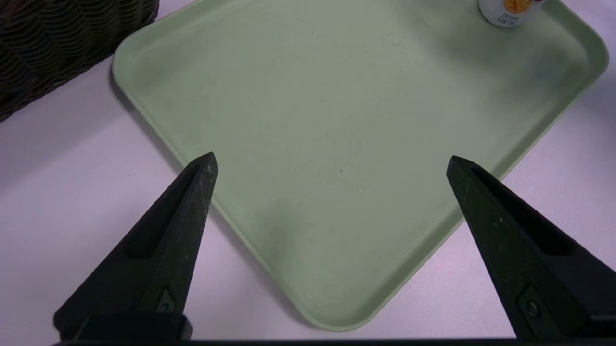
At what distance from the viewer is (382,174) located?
9.52 inches

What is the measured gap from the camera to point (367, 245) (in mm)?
224

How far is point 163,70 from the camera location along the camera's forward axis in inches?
9.62

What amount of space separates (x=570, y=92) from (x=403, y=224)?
0.217m

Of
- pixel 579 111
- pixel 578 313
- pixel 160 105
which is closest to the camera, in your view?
pixel 578 313

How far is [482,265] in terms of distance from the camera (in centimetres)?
23.2

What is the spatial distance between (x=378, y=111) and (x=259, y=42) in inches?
4.63

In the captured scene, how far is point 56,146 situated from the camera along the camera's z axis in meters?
0.219

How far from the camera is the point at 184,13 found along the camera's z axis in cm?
25.4

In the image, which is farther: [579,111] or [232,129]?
[579,111]

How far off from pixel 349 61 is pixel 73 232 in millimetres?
245

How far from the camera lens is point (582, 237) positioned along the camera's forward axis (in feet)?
0.815

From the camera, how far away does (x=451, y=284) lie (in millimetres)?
225

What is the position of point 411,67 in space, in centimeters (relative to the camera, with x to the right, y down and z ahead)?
(9.3, -9.6, 27.6)

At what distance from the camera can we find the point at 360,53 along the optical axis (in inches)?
10.77

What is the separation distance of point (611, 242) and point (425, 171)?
0.164m

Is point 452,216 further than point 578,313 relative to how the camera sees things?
Yes

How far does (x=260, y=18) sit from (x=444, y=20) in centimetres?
17.6

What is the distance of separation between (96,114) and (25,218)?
0.277 feet

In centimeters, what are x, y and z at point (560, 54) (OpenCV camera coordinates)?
(25.0, -12.0, 30.3)

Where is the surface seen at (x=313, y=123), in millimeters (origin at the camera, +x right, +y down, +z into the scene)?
(5, -41, 248)

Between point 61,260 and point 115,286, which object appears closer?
point 115,286

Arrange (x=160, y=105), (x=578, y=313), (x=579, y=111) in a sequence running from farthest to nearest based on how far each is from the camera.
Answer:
(x=579, y=111)
(x=160, y=105)
(x=578, y=313)
